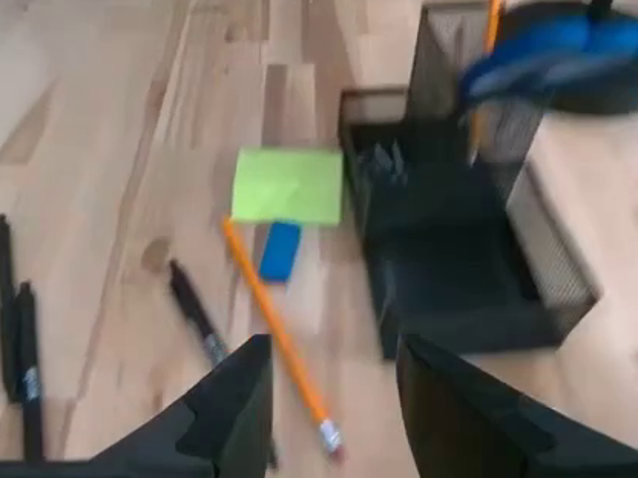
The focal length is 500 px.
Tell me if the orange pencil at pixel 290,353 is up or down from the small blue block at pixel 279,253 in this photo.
down
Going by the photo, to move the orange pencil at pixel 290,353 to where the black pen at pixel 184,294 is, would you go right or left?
left
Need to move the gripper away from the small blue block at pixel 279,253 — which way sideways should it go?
right
